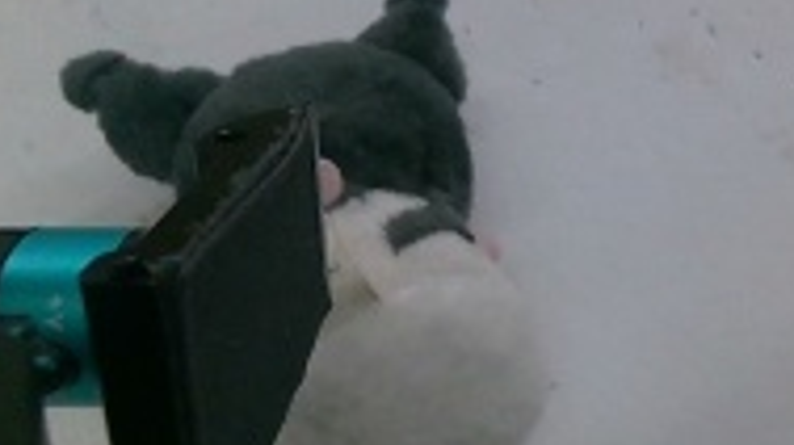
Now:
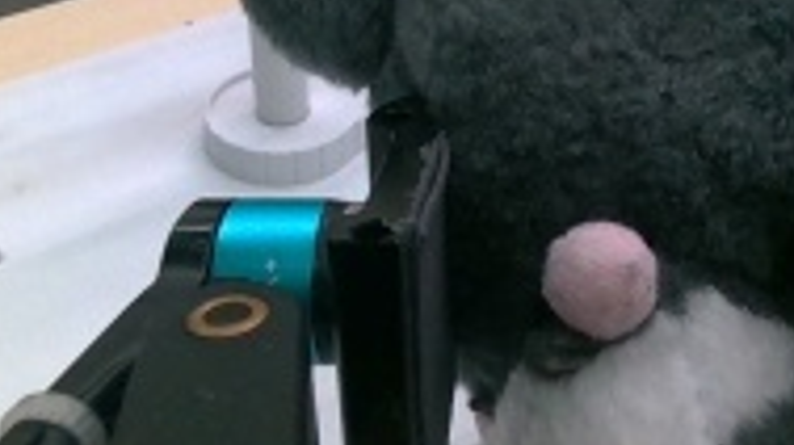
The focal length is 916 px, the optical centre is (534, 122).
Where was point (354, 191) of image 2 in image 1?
out of view
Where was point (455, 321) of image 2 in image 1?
on the gripper
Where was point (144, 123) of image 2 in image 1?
out of view
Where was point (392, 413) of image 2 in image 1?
on the gripper
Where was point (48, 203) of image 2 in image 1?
out of view
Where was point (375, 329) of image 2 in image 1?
on the gripper
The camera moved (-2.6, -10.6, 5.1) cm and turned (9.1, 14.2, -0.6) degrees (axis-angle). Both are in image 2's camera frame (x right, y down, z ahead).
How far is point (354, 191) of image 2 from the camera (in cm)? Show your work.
Match in image 1: out of view, so can't triangulate
Estimated depth ≈ 33.6 cm
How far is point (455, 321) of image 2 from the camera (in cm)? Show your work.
Match in image 1: it moves with the camera, so can't triangulate
Estimated depth ≈ 8.7 cm
